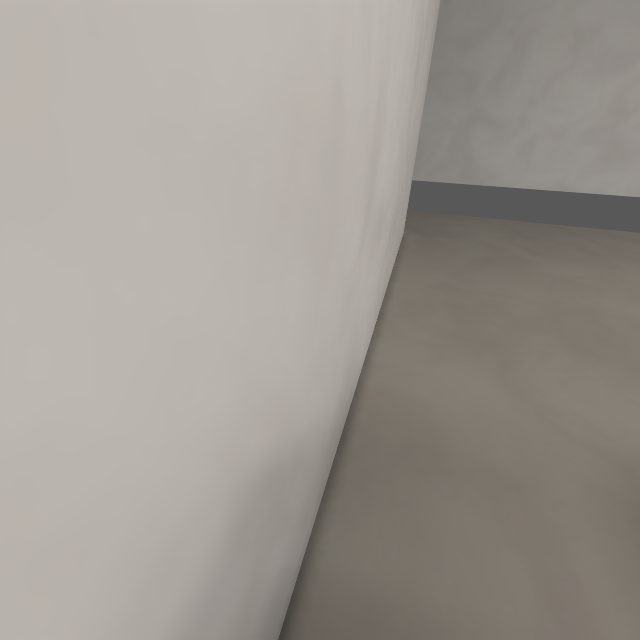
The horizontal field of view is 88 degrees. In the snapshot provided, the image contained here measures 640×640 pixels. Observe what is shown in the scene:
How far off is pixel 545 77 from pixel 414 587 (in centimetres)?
408.5

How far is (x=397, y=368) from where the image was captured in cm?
111.8

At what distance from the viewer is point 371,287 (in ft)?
3.136

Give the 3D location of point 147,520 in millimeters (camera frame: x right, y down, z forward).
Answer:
(-86, 100, 166)

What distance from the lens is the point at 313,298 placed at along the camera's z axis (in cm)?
38.7

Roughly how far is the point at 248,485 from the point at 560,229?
2.874m

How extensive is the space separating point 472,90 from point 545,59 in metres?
0.601

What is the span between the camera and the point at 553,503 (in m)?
0.748

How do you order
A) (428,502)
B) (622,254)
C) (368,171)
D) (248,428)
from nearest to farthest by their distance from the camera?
(248,428) < (368,171) < (428,502) < (622,254)

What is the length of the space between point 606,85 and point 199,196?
4.301m

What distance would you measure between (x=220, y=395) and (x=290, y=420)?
7.32 inches

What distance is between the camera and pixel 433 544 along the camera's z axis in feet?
2.215

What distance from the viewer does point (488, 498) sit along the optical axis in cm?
75.5

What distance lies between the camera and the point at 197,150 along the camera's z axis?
153mm

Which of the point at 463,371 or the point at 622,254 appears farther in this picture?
the point at 622,254

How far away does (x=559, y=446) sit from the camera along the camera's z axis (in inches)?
34.38

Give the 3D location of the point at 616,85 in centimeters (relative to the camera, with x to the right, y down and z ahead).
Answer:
(260.7, -206.2, 291.9)

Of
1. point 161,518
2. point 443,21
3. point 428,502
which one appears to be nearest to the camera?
point 161,518

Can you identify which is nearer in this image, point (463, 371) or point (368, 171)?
point (368, 171)

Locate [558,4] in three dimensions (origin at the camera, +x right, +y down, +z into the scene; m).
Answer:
(1.992, -2.636, 2.773)

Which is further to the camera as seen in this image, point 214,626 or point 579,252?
point 579,252

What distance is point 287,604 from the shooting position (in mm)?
576

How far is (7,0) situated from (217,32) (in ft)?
0.311
